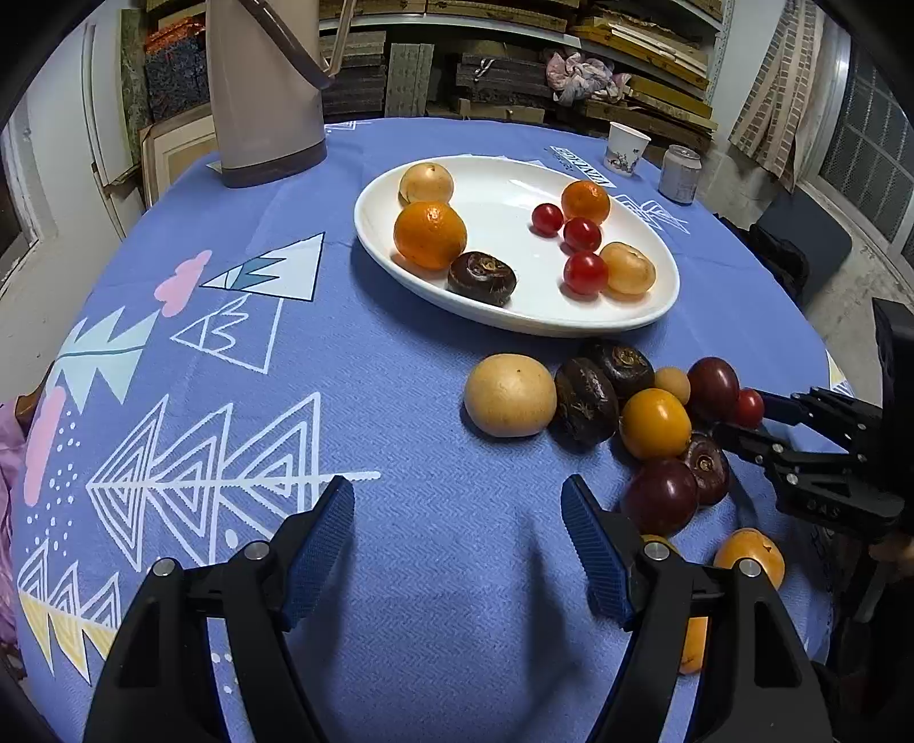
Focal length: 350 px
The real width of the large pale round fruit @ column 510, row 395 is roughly four centimetres.
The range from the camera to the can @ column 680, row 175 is thirty-nine centimetres.
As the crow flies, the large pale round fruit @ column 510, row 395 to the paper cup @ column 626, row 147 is fifty-three centimetres.
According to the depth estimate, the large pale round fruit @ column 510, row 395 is fifteen centimetres from the camera.
